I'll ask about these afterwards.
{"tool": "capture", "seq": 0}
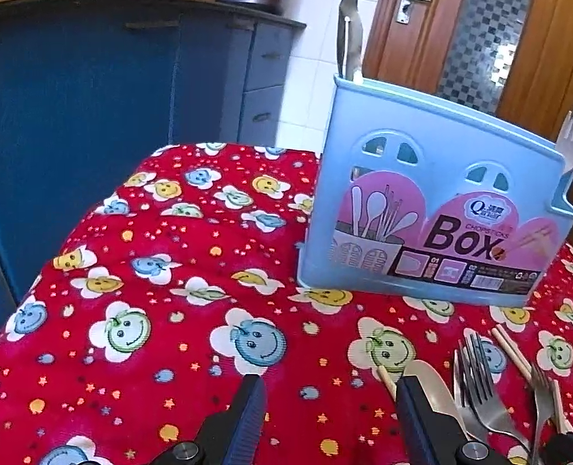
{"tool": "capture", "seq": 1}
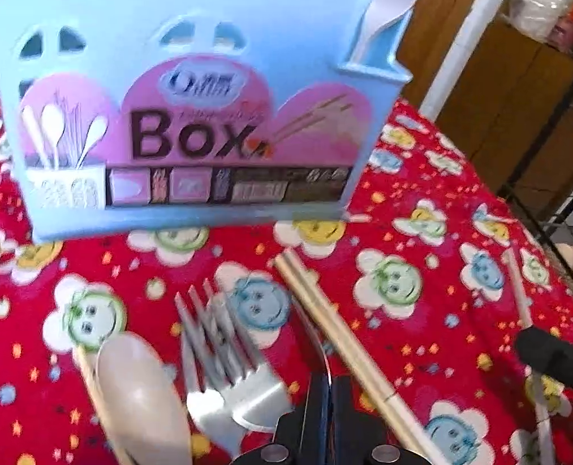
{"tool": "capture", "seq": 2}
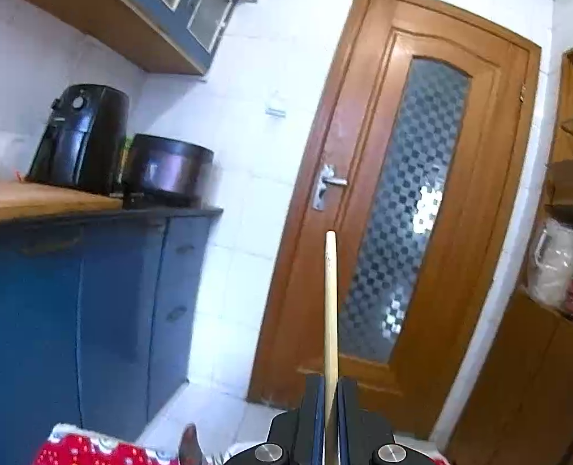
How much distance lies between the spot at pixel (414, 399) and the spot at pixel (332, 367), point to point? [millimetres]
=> 1479
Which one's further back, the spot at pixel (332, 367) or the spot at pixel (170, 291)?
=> spot at pixel (170, 291)
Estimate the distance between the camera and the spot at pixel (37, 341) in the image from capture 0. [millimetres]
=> 159
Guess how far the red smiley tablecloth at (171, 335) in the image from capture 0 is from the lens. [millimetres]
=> 176
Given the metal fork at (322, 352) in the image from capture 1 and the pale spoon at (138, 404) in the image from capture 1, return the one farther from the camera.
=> metal fork
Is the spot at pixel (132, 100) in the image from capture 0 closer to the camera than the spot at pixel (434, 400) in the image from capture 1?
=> No
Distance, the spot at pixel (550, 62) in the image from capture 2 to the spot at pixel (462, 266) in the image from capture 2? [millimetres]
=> 1100
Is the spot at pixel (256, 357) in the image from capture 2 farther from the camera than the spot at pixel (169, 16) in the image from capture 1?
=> Yes
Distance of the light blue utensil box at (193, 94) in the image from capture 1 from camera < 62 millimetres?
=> No
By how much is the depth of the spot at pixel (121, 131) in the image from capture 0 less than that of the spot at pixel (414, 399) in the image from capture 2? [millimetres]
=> 725
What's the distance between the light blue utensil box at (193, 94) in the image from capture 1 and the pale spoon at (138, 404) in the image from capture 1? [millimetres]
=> 115
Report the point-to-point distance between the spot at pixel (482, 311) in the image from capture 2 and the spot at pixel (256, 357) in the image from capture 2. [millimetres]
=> 980
